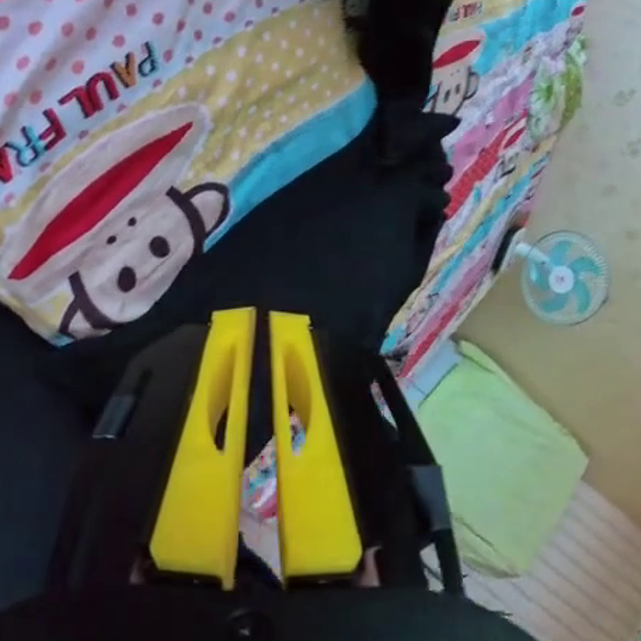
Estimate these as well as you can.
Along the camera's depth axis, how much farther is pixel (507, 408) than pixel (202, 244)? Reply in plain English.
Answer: The distance from the camera to pixel (507, 408) exceeds that to pixel (202, 244) by 1868 mm.
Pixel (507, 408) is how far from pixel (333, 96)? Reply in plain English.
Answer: Taking depth into account, pixel (333, 96) and pixel (507, 408) are 2288 mm apart.
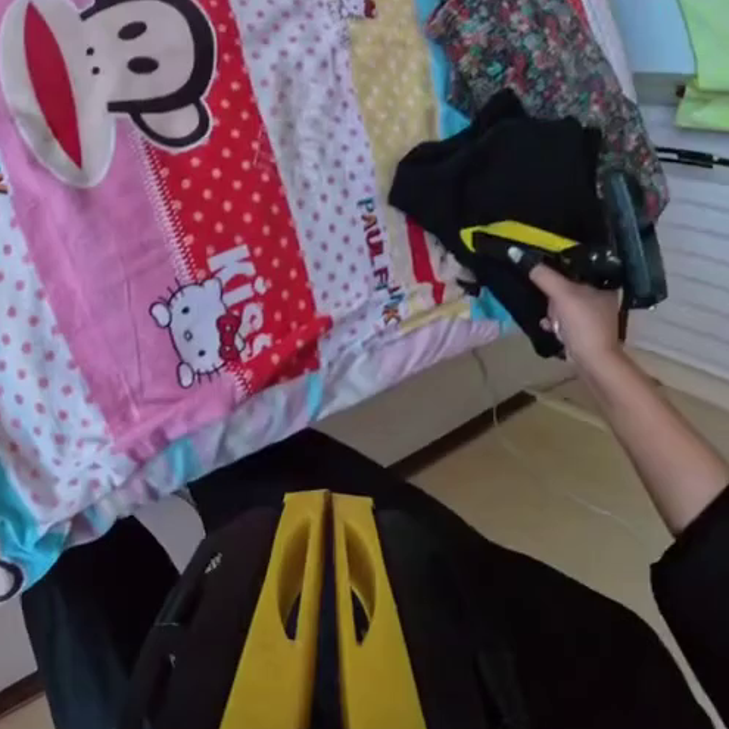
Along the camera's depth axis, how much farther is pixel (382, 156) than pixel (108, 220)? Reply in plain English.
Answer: The distance from the camera to pixel (382, 156) exceeds that to pixel (108, 220) by 138 mm.
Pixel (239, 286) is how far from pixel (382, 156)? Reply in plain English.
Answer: Taking depth into account, pixel (382, 156) and pixel (239, 286) are 208 mm apart.
